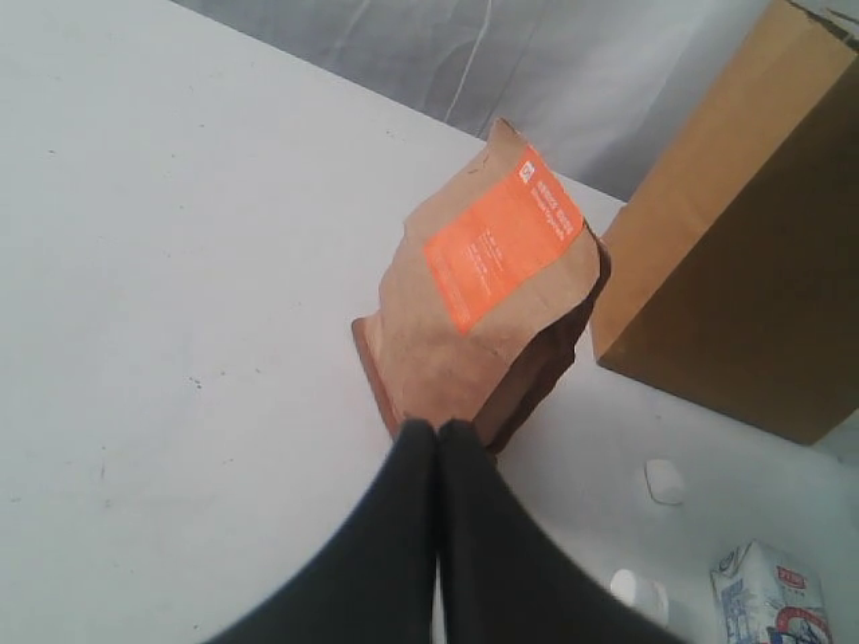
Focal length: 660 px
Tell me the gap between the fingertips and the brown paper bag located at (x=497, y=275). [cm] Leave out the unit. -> 22.2
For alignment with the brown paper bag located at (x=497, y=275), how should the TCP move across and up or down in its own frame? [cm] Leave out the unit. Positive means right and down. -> (3.3, 3.8)
